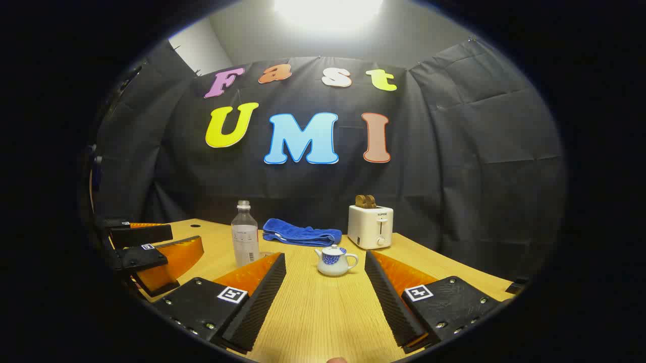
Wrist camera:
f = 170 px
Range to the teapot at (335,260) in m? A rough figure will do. 0.33
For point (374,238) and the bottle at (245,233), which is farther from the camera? point (374,238)
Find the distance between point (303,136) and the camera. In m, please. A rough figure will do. 0.72
